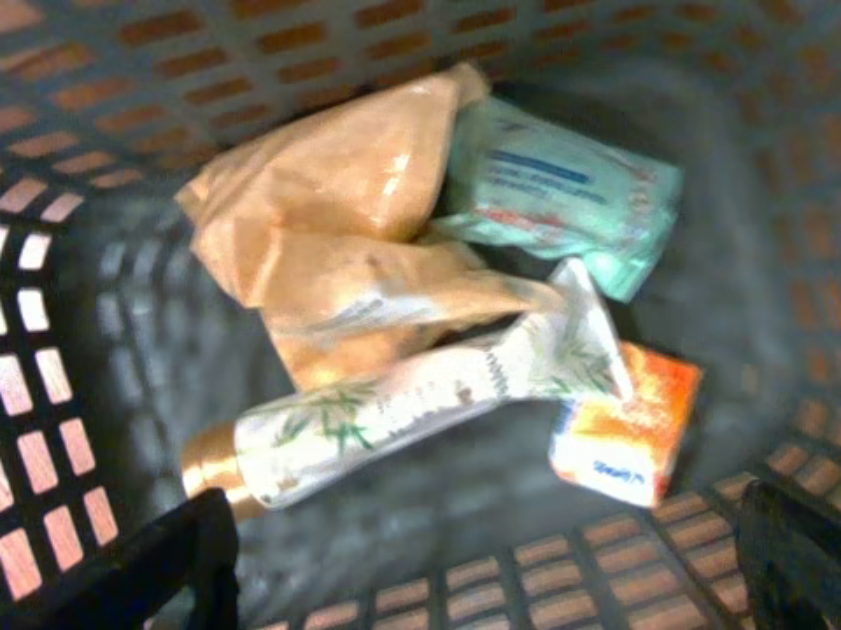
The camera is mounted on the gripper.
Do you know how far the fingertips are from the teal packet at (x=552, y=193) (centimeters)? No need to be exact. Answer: Roughly 21 cm.
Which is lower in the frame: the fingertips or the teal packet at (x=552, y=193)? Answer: The fingertips.
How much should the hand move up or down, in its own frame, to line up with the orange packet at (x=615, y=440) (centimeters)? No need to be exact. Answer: 11 cm down.
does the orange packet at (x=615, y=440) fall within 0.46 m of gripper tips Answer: Yes.
